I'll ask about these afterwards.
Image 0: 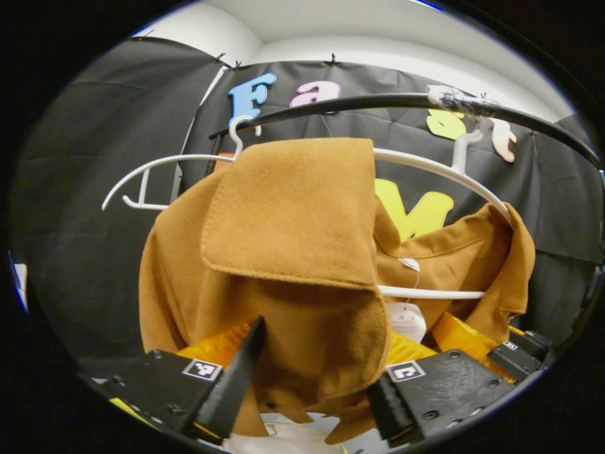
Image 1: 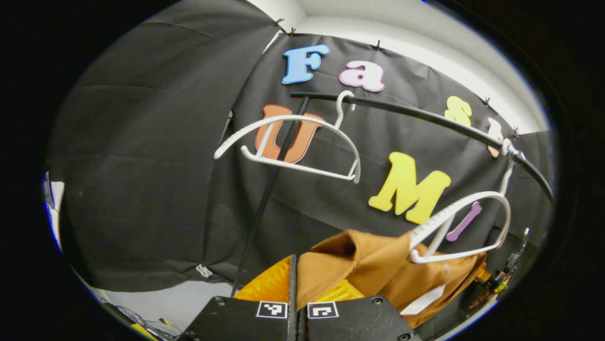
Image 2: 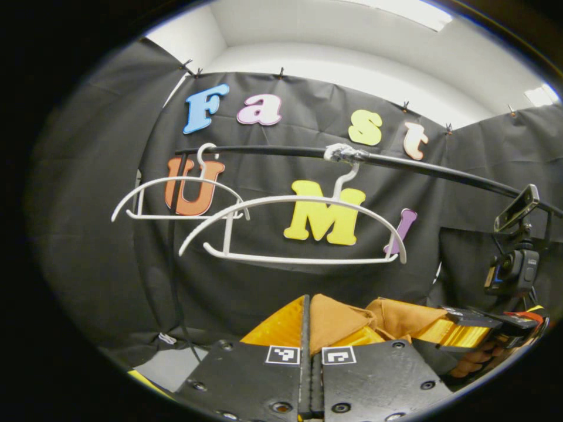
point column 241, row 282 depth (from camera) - 77 cm
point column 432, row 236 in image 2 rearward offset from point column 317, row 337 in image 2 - 63 cm
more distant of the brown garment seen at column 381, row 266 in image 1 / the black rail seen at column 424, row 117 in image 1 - the black rail
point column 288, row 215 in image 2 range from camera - 79 cm
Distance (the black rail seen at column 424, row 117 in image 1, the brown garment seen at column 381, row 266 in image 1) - 23 cm
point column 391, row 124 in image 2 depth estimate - 73 cm
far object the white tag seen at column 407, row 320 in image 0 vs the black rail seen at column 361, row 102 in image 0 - the black rail
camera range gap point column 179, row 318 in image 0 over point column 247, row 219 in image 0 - 4 cm
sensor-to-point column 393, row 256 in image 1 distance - 10 cm
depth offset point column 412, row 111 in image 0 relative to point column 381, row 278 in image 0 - 43 cm
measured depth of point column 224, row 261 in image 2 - 77 cm
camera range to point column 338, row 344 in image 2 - 7 cm
